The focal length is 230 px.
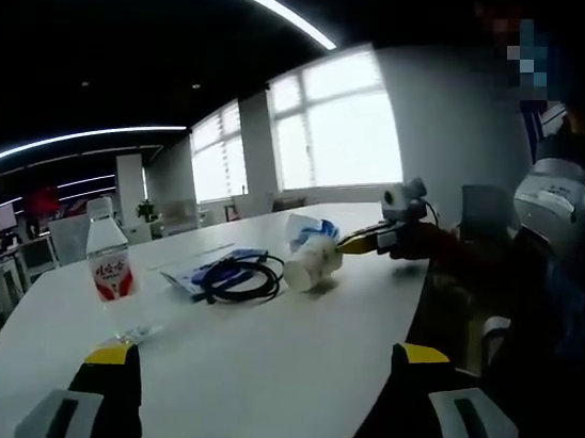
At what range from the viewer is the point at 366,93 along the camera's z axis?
226.4 centimetres

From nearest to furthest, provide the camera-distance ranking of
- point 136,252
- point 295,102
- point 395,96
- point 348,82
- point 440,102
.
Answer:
point 136,252 → point 440,102 → point 395,96 → point 348,82 → point 295,102

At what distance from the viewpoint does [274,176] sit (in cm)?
324.2

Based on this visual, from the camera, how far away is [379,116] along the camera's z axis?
223.6cm

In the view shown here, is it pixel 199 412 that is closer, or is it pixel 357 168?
pixel 199 412

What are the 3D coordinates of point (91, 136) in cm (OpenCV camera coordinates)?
(-426.3, -198.9, 321.4)

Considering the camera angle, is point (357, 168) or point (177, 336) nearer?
point (177, 336)

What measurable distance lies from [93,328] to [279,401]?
0.298 meters

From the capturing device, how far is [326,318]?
0.248m

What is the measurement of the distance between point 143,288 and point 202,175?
464.1 centimetres

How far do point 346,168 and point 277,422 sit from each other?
8.891ft

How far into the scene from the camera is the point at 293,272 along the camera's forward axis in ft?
1.057

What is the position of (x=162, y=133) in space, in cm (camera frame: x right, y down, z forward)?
(-321.0, -227.8, 479.0)

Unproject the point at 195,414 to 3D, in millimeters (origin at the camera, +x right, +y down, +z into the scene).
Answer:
(-69, 144, 109)

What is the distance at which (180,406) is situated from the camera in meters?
0.114

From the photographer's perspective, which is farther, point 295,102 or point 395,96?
point 295,102

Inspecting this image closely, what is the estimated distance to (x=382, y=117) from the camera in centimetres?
221.4

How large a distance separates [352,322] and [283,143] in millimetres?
3185

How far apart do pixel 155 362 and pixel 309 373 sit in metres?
0.156

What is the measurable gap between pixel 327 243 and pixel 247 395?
26.0cm

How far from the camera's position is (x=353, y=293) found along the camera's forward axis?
0.305m

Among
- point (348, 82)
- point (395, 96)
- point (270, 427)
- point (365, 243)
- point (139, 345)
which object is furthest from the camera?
point (348, 82)

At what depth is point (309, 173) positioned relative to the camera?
9.757ft
